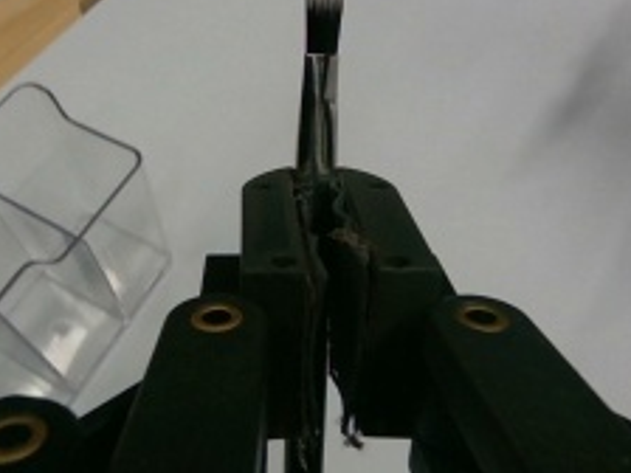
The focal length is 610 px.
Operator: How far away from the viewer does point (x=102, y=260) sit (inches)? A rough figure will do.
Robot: 10 inches
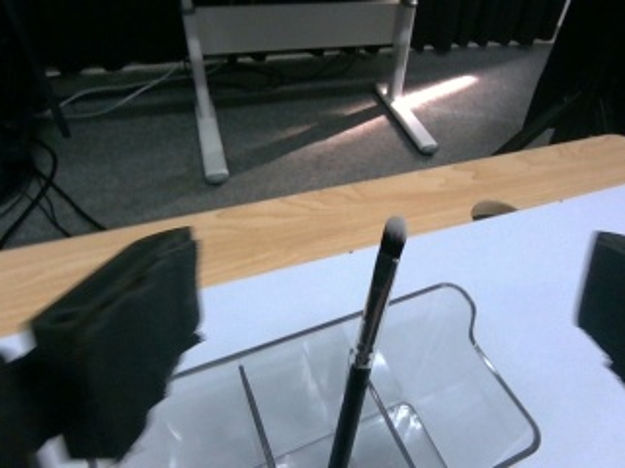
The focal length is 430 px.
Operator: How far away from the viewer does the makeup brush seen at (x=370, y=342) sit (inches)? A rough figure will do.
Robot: 6 inches
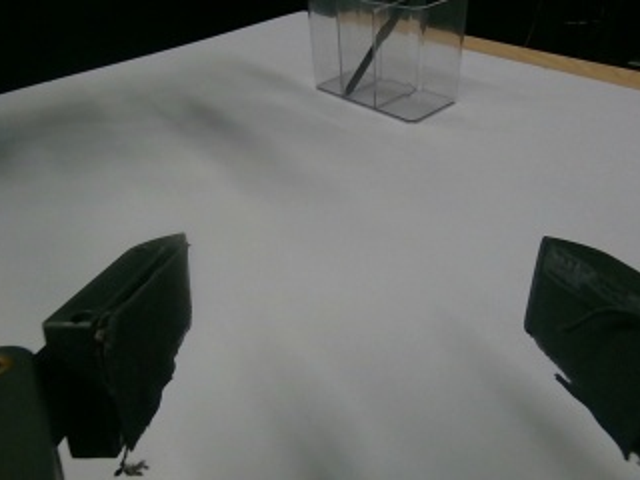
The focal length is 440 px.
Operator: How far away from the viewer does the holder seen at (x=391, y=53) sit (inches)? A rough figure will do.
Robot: 13 inches
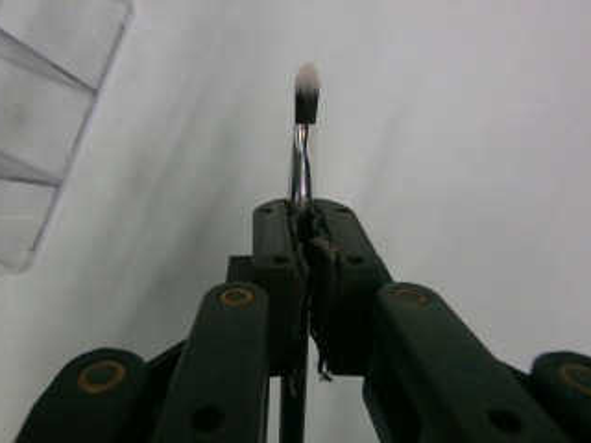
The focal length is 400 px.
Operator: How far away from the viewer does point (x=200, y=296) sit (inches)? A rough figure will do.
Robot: 6 inches
